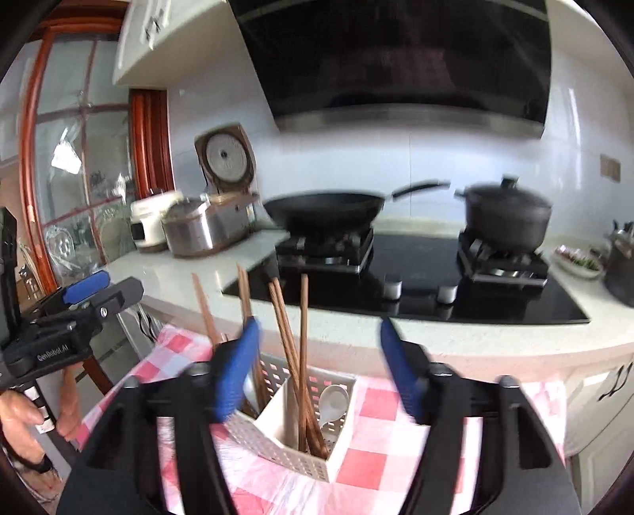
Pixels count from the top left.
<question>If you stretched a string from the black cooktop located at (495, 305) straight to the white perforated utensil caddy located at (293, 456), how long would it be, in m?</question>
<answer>About 0.415 metres, straight-line.</answer>
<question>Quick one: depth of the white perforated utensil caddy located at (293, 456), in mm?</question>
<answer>Approximately 193 millimetres.</answer>
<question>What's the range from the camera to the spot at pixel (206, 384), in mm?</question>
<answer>75 millimetres.</answer>
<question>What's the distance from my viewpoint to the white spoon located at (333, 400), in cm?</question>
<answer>The camera is 23.1 centimetres from the white spoon located at (333, 400).</answer>
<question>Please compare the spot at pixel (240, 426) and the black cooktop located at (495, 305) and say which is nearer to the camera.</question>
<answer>Pretty sure it's the spot at pixel (240, 426).</answer>
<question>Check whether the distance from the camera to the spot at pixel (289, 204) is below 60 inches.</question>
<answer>Yes.</answer>
